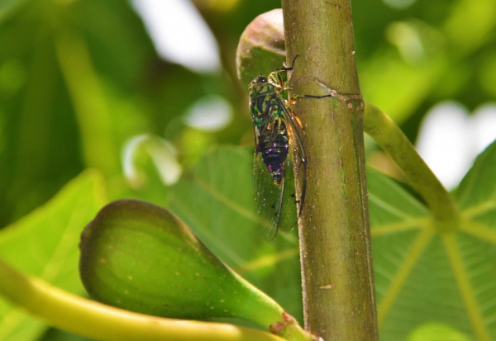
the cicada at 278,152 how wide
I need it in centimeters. About 1.3 cm
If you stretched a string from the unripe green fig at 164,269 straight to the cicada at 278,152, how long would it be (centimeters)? About 5.9 cm
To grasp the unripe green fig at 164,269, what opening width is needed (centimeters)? About 2.1 cm
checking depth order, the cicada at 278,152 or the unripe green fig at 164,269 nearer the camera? The unripe green fig
